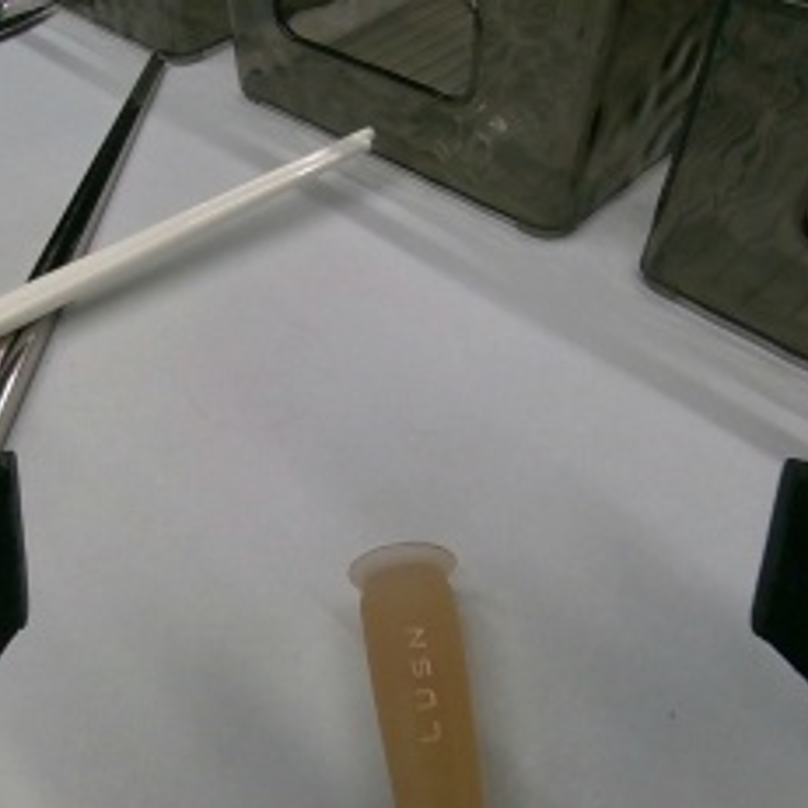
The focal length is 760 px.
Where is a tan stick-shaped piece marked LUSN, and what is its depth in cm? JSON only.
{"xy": [417, 701], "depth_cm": 12.8}
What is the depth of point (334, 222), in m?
0.24
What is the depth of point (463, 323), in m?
0.20
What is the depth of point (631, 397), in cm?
18.4
